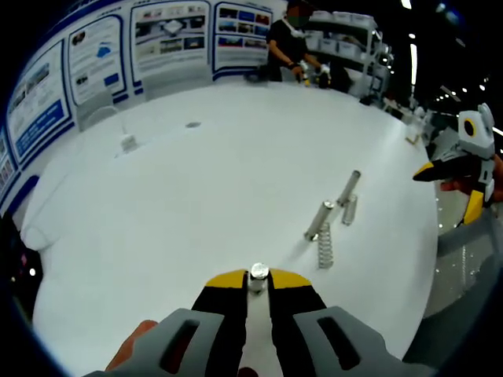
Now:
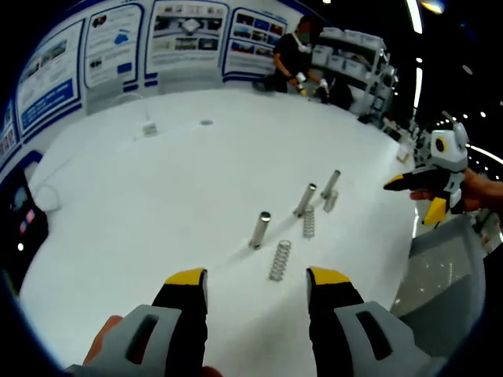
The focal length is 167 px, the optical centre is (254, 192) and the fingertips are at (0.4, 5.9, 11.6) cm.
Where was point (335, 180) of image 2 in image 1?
[354, 182]
